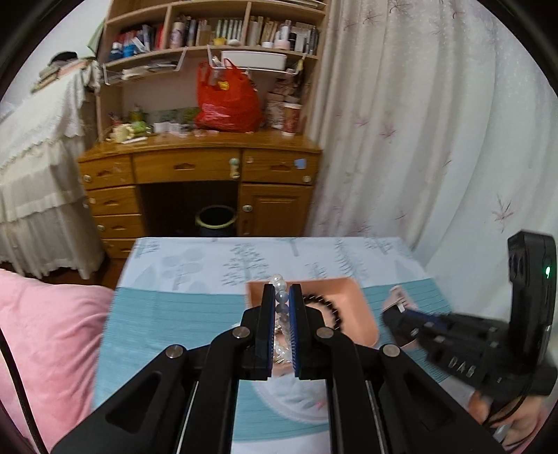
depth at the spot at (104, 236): 0.918 m.
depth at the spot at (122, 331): 0.242 m.
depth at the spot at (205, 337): 0.271 m.
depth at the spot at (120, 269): 1.033 m.
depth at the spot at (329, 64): 0.739 m.
